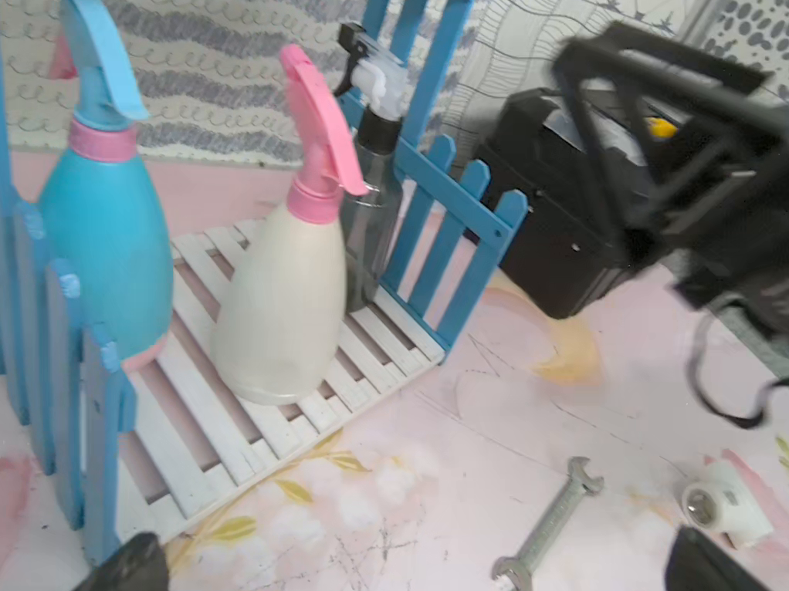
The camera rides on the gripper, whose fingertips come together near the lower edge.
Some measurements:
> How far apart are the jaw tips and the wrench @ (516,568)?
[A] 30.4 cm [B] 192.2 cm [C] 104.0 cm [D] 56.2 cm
A
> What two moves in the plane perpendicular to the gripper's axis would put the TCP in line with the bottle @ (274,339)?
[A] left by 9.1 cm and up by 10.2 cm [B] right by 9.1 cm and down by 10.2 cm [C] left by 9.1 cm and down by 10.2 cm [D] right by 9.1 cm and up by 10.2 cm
C
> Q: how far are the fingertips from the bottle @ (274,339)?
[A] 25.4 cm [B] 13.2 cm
A
